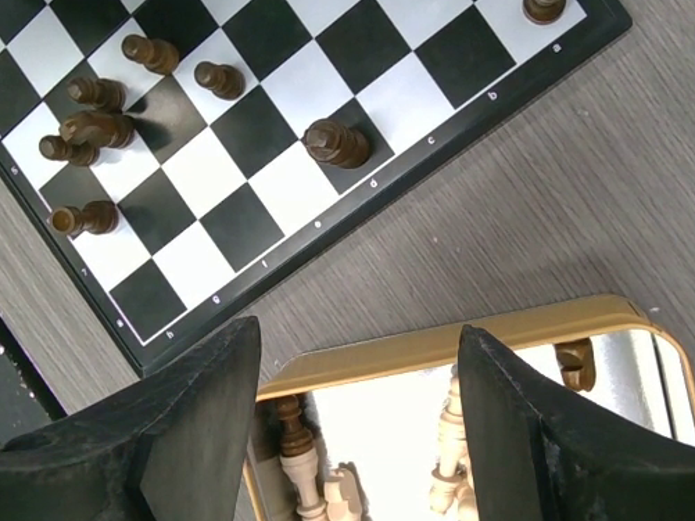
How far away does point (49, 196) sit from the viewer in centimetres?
30.8

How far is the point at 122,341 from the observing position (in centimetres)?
30.8

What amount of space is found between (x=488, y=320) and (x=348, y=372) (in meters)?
0.070

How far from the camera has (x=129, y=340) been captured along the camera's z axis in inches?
12.14

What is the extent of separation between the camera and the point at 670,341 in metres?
0.210

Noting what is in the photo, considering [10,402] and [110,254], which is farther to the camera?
[10,402]

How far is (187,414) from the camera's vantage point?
0.298ft

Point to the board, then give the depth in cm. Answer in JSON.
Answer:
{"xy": [254, 129], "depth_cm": 27.9}

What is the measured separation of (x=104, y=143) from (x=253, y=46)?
8.1 centimetres

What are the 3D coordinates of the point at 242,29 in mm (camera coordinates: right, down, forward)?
(-48, -105, 275)

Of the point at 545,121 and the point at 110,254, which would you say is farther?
the point at 110,254

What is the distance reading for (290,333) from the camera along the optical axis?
30.5cm

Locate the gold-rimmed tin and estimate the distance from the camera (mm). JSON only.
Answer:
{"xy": [400, 358], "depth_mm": 253}

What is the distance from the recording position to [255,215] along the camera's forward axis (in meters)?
0.284

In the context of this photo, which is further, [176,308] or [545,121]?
[176,308]

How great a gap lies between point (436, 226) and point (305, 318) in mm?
80

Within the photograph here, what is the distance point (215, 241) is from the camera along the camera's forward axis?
11.43 inches

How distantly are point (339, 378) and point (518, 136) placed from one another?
0.134 meters

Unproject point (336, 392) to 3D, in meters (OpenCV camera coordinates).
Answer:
(-0.005, 0.066, 0.300)
